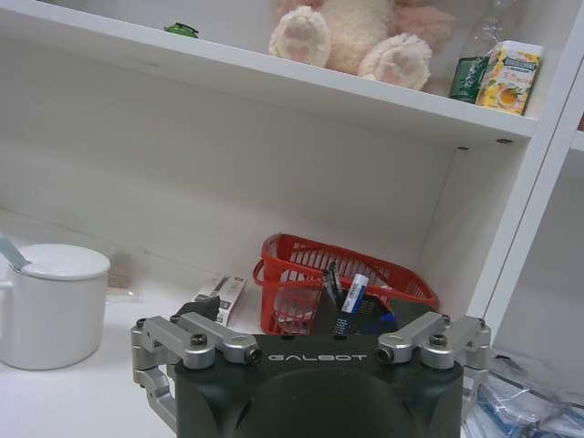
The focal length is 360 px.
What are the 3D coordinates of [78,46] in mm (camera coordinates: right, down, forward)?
(-315, -263, 531)

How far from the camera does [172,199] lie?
0.665m

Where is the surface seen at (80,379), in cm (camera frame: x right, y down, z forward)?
(-19.4, 14.8, 33.0)

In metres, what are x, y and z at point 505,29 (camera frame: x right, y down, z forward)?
(0.279, -0.246, 0.453)

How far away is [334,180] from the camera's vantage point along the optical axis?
2.044 ft

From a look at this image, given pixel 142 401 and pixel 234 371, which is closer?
pixel 234 371

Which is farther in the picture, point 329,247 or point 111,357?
point 329,247

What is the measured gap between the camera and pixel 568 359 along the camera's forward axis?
0.615m

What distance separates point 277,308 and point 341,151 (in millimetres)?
291

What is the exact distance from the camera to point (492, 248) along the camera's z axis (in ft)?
1.238

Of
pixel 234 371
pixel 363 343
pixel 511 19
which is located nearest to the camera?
pixel 234 371

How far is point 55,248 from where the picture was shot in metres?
0.363

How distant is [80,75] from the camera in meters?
0.654

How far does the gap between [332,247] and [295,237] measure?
6.8 centimetres

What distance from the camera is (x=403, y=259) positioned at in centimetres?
62.9

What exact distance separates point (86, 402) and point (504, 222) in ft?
1.433

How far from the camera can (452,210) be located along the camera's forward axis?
1.747ft

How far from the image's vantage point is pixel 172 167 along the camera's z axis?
65.6cm

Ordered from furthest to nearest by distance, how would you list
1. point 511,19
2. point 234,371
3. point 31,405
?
point 511,19, point 31,405, point 234,371

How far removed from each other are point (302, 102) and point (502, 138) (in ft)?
0.855

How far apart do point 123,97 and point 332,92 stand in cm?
43.8

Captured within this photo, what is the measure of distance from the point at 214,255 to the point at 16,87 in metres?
0.501

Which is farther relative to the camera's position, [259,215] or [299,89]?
[259,215]
